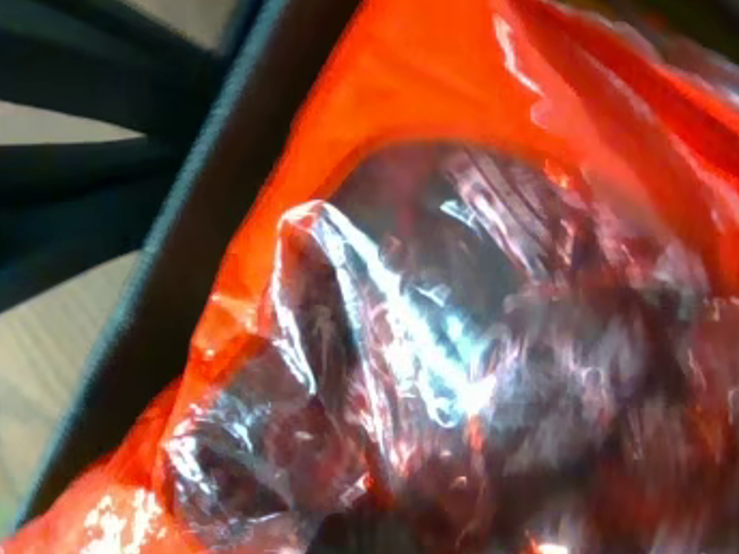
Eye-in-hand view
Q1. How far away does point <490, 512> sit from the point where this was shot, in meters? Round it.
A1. 0.08

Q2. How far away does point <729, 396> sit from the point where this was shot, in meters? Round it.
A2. 0.08

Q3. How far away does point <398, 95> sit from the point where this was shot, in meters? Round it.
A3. 0.09

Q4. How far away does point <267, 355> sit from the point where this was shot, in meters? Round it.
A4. 0.09

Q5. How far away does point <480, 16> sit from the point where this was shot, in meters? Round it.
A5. 0.09

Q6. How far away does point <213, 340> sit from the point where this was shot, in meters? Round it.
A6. 0.10

